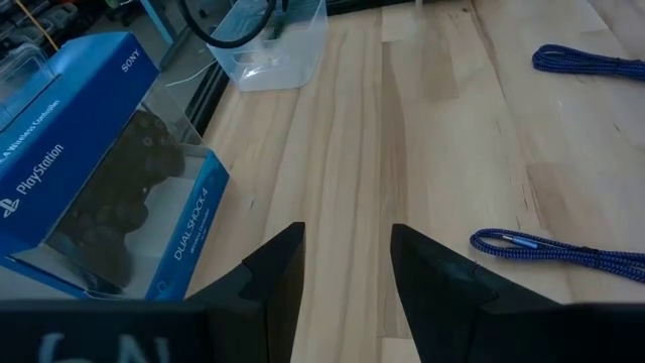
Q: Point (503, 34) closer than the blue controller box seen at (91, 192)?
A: No.
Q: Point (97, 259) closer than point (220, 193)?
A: Yes.
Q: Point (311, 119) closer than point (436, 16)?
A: Yes.
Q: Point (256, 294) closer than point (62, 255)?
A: Yes.
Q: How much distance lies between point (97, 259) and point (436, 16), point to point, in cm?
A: Approx. 53.5 centimetres.
